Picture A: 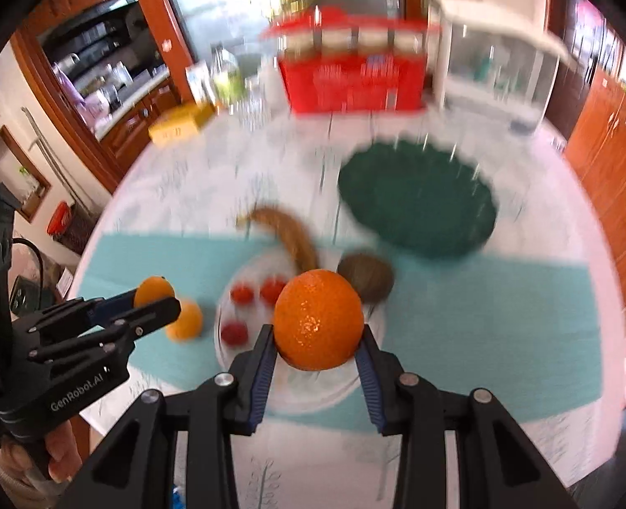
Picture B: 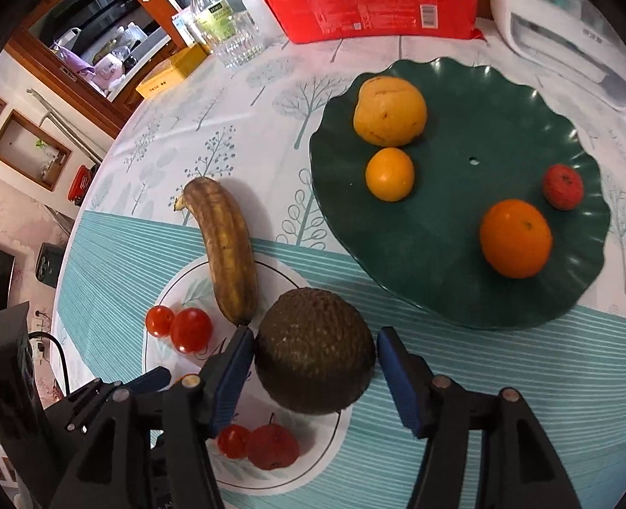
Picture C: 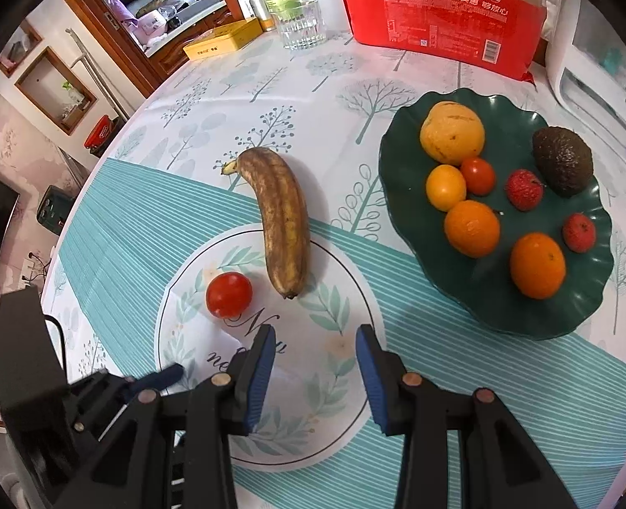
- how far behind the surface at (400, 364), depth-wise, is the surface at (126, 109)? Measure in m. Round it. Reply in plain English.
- The additional distance from the camera to the surface at (126, 109), beyond the surface at (400, 364), is 0.95 m.
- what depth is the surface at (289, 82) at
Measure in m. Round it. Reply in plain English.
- The distance between the camera and the surface at (289, 82) comes out to 0.29 m.
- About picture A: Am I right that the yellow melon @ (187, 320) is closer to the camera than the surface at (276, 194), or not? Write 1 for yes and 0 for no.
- 1
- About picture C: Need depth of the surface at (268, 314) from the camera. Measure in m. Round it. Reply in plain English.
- Measured from the camera, the surface at (268, 314) is 0.18 m away.
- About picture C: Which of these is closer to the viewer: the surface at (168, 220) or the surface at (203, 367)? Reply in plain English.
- Of the surface at (203, 367) and the surface at (168, 220), the one nearer the lens is the surface at (203, 367).
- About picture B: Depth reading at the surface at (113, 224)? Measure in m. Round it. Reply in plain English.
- Along the camera's viewing axis, the surface at (113, 224) is 0.29 m out.
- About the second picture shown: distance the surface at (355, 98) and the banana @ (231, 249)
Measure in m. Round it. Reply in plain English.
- Measured point to point, the surface at (355, 98) and the banana @ (231, 249) are 0.16 m apart.
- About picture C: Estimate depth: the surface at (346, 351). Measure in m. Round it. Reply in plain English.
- The image puts the surface at (346, 351) at a depth of 0.16 m.
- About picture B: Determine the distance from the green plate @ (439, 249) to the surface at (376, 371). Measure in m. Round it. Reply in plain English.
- The Euclidean distance from the green plate @ (439, 249) to the surface at (376, 371) measures 0.08 m.
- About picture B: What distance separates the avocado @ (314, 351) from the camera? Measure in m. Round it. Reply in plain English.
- The camera is separated from the avocado @ (314, 351) by 0.10 m.
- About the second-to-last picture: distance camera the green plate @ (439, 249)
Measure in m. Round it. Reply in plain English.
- As far as I can tell, the green plate @ (439, 249) is 0.14 m from the camera.
